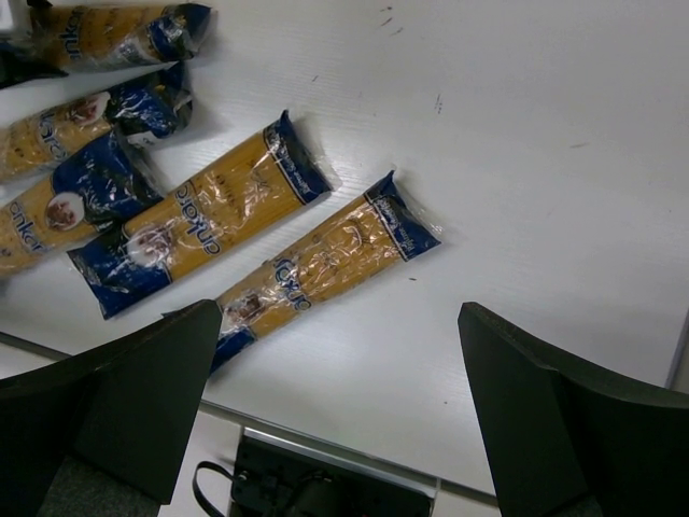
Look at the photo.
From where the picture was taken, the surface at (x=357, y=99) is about 39.1 cm away.
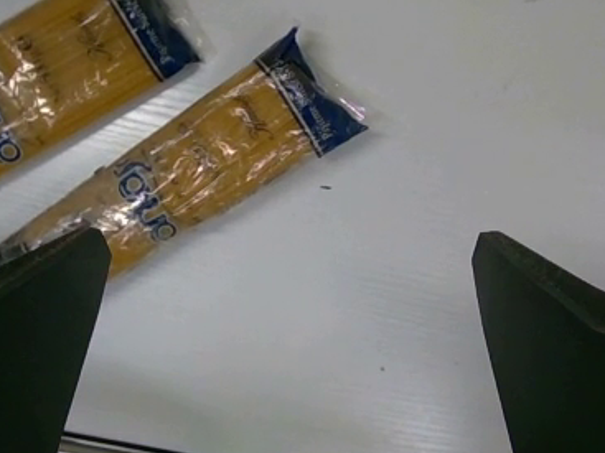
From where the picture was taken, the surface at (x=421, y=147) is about 40.9 cm away.
